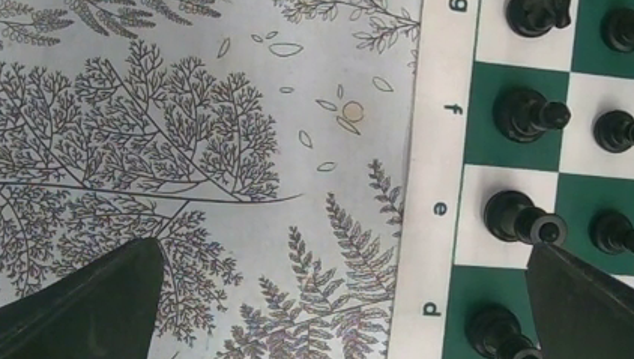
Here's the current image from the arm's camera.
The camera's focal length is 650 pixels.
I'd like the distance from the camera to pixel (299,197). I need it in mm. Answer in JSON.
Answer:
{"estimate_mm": 229}
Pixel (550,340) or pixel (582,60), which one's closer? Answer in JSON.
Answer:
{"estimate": "pixel (550,340)"}
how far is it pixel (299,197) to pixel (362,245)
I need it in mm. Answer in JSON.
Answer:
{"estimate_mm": 29}
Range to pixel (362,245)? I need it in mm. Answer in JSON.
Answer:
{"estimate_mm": 232}
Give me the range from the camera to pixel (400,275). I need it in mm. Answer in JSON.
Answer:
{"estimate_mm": 233}
